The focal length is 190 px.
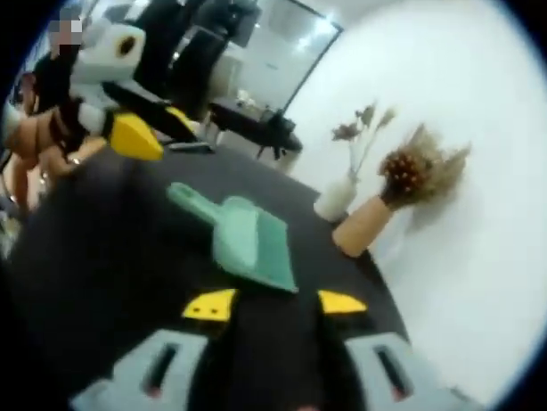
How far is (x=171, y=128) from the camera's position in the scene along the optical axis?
155 mm

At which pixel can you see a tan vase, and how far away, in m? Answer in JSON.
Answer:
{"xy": [360, 228], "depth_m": 0.360}

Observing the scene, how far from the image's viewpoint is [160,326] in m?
0.12

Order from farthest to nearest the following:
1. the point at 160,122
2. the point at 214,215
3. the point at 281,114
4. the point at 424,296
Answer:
the point at 281,114
the point at 424,296
the point at 214,215
the point at 160,122

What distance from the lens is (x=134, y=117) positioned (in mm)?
102

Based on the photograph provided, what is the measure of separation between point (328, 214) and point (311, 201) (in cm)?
7.3

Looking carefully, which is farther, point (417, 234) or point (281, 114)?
point (281, 114)

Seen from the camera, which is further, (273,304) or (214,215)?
(214,215)

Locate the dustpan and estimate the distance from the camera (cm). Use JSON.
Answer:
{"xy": [249, 243], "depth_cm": 23.5}

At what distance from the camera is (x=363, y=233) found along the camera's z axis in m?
0.36

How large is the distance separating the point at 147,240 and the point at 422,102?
2.531 feet

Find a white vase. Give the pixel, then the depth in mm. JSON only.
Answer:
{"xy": [331, 201], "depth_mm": 450}

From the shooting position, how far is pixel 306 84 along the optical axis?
1.78m

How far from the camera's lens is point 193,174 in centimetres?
32.5

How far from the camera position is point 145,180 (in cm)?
24.2

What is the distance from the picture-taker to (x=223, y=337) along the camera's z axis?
0.215 ft

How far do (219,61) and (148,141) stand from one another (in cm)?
240.2

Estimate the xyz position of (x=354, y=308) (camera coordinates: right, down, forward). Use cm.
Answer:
(4.4, 5.7, 8.5)

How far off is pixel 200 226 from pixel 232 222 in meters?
0.04

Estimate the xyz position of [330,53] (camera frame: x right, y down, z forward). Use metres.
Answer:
(0.616, -1.685, 1.504)
